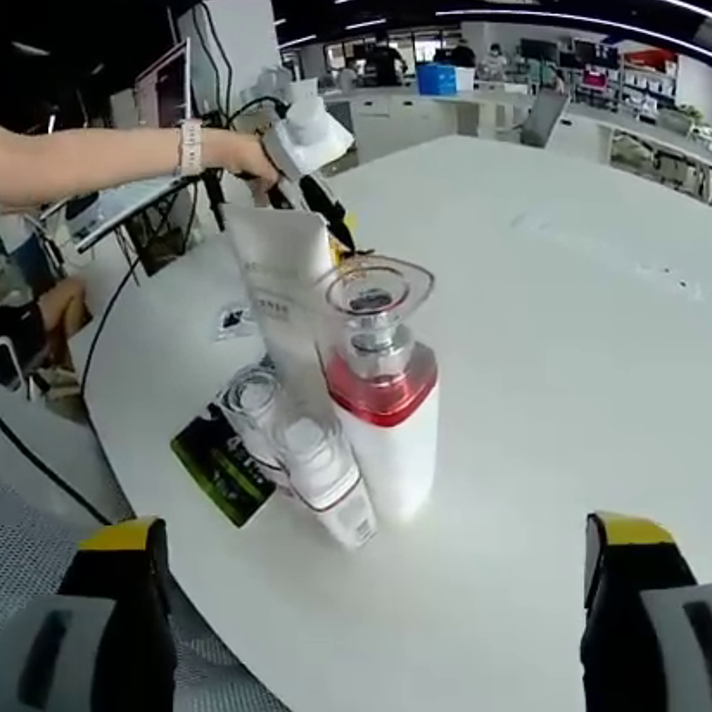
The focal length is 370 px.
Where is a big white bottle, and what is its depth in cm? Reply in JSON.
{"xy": [382, 372], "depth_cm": 12.7}
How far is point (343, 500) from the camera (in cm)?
15.5
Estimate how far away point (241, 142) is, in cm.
30.7
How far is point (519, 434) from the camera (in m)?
0.250
